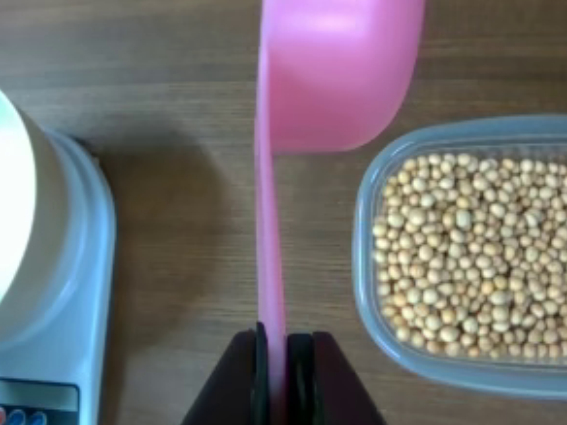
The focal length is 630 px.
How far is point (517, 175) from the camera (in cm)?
30.9
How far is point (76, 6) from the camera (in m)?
0.47
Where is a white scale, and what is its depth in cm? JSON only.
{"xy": [32, 383], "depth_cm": 37.1}
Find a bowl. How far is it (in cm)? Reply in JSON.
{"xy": [546, 138], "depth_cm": 28.9}
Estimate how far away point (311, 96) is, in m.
0.12
